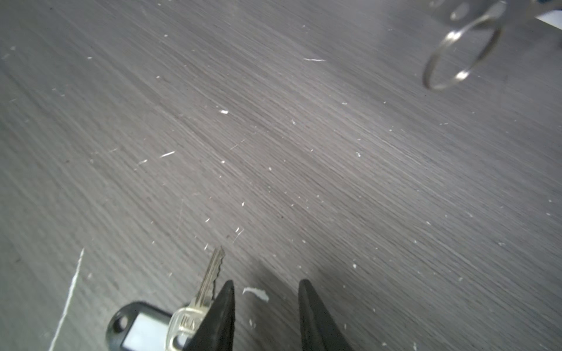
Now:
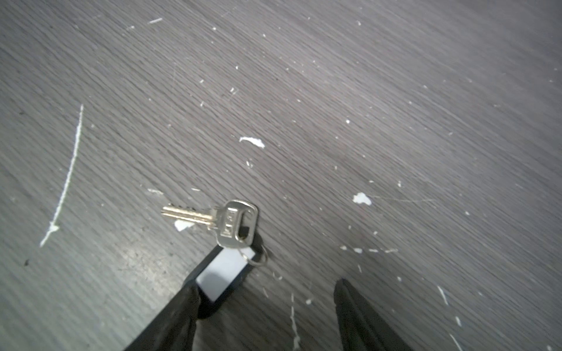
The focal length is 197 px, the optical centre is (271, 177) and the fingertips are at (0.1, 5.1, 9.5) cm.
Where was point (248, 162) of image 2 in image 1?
[251, 320]
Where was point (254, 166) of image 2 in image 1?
[257, 326]
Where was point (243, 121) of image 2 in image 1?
[247, 268]
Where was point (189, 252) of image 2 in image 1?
out of view
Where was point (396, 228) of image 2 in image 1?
out of view
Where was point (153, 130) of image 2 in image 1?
[153, 281]
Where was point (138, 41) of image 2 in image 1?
[149, 175]
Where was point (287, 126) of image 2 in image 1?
[292, 273]
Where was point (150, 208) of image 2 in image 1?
out of view
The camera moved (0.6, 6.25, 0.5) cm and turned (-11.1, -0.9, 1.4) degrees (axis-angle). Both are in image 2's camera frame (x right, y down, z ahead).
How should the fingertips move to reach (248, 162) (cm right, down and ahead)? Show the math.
In image 1: (251, 320)
Lens distortion: small, but non-square pixels can throw off triangulation
Depth: about 12.1 cm
Right of the camera = (x - centre x) * depth / focal length = (248 - 271) * 12.1 / 197 = -1.4 cm
Down from the camera = (y - centre y) * depth / focal length = (162 - 177) * 12.1 / 197 = -0.9 cm
From the fingertips = (right, down, depth) - fingertips = (-1.4, -0.9, 12.1) - (0.1, 5.1, 9.5) = (-1.5, -6.0, 2.6) cm
Is that point where the fingertips would close? no
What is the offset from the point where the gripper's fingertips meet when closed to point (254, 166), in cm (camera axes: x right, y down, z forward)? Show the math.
In image 1: (257, 326)
Lens distortion: small, but non-square pixels can throw off triangulation
Depth: about 12.1 cm
Right of the camera = (x - centre x) * depth / focal length = (254 - 271) * 12.1 / 197 = -1.0 cm
Down from the camera = (y - centre y) * depth / focal length = (166 - 177) * 12.1 / 197 = -0.7 cm
From the fingertips = (right, down, depth) - fingertips = (-1.0, -0.7, 12.1) - (0.1, 5.1, 9.5) = (-1.1, -5.8, 2.6) cm
Is that point where the fingertips would close? no
